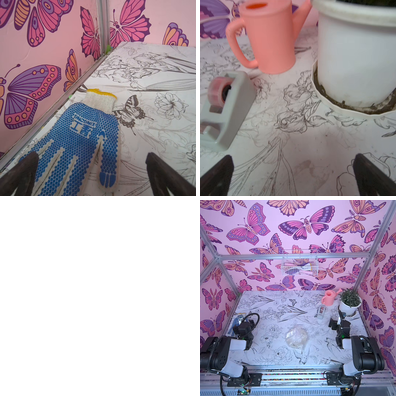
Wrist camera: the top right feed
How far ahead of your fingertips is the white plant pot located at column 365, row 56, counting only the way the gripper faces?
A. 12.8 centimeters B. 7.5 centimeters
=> B. 7.5 centimeters
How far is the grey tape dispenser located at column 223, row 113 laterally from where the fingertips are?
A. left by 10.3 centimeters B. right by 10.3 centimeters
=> A. left by 10.3 centimeters
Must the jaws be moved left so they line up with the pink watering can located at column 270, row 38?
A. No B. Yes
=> B. Yes
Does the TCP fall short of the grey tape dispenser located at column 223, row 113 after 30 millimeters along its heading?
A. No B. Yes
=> B. Yes
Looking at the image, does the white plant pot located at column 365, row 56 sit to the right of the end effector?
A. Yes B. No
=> A. Yes
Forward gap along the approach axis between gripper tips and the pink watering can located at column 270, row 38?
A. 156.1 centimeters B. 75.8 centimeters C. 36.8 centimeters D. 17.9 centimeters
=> D. 17.9 centimeters
